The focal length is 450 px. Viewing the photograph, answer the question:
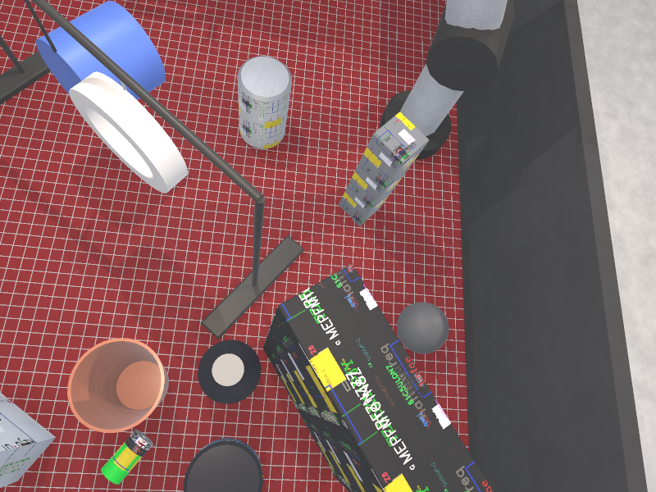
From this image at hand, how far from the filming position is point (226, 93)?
675mm

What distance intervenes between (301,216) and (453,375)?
0.979 feet

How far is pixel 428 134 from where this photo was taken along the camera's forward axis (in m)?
0.664

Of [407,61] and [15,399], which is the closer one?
[15,399]

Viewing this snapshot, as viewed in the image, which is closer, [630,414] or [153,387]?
[630,414]

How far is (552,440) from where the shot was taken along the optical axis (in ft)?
1.761

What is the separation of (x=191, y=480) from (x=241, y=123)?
1.440ft

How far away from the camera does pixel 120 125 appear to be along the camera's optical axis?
13.63 inches

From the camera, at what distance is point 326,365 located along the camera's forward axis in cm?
27.6

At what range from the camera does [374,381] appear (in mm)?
278

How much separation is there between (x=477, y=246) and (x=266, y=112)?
0.425 meters

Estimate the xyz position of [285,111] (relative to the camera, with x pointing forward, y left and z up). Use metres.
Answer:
(0.592, 0.055, 0.176)

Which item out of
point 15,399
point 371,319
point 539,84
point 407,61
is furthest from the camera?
point 407,61

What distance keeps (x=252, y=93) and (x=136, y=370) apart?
1.171 feet

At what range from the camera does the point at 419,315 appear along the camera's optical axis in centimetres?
55.9

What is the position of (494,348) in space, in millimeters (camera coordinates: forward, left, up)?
(685, -252, -154)

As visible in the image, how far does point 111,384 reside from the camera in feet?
1.701

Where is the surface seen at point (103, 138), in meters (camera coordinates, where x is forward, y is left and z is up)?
(0.426, 0.210, 0.100)

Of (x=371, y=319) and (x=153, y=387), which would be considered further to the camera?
(x=153, y=387)

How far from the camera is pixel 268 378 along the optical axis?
565 mm

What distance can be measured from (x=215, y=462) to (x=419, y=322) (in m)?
0.281

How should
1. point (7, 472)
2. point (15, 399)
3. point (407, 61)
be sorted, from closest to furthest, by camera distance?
point (7, 472) < point (15, 399) < point (407, 61)

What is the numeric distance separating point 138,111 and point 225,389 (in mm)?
269
